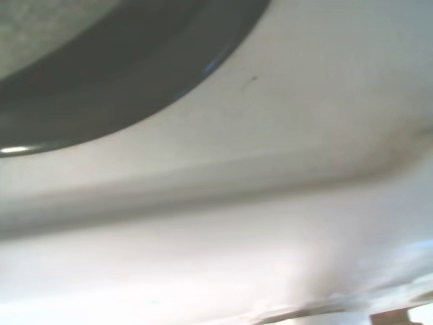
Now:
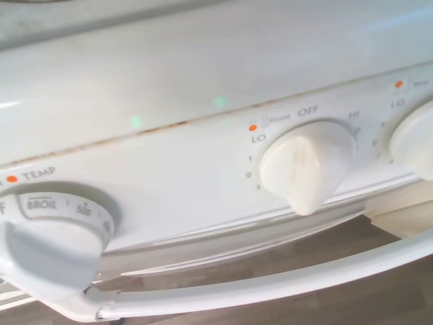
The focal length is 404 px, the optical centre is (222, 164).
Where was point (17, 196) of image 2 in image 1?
out of view
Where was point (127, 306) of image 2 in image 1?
out of view
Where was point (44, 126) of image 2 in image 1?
out of view
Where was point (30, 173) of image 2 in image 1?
out of view
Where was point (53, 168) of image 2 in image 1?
out of view
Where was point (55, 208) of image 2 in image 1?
out of view
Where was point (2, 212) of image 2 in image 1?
out of view
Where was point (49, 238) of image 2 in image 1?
out of view
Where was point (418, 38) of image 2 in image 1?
out of view
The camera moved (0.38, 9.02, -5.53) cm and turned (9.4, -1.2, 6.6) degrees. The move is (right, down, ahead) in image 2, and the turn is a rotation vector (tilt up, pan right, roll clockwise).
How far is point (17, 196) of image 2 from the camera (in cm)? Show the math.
Match in image 1: out of view, so can't triangulate
Depth ≈ 17.0 cm
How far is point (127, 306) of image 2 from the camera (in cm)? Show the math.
Match in image 1: out of view, so can't triangulate
Depth ≈ 27.3 cm
